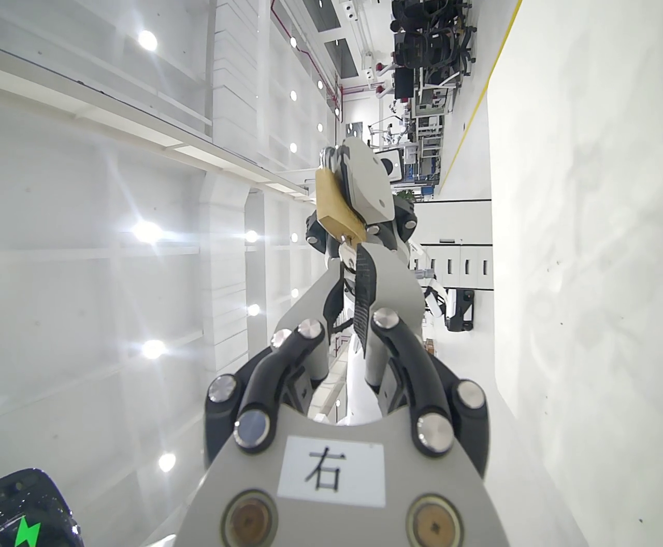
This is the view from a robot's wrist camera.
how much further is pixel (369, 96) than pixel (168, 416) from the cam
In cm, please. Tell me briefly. Something like 327 cm.
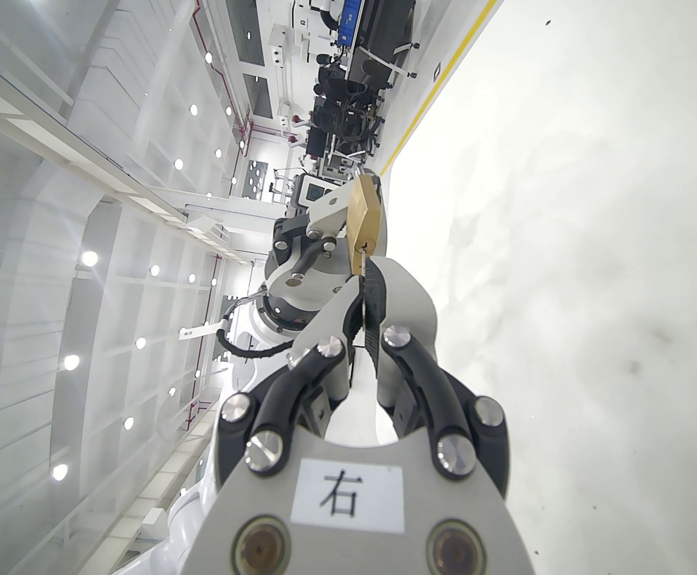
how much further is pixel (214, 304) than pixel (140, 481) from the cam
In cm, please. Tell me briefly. Something like 213 cm.
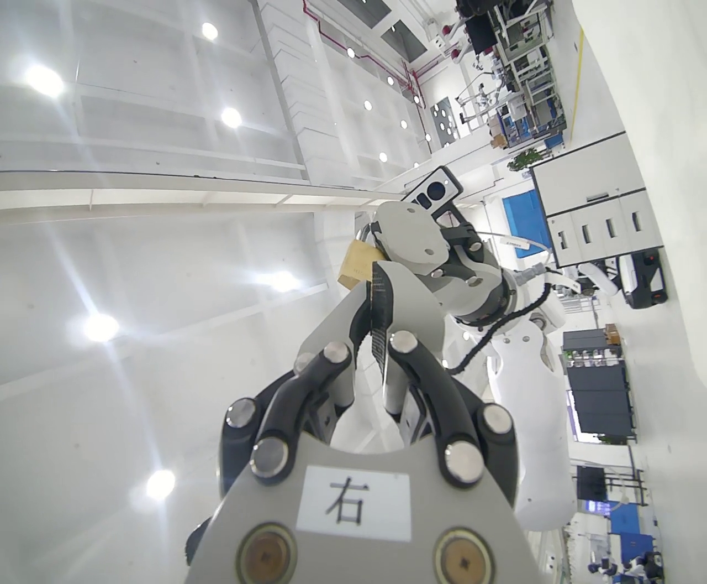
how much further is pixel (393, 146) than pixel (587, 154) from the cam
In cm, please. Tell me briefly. Something like 469 cm.
